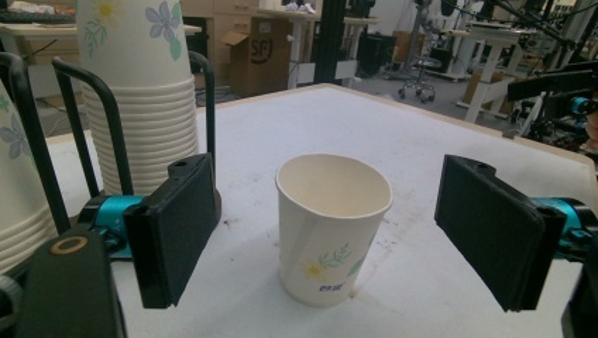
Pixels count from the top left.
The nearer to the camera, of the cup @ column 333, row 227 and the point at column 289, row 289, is the cup @ column 333, row 227.
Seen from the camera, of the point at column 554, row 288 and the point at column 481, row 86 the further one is the point at column 481, row 86.
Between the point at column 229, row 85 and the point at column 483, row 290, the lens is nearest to the point at column 483, row 290.
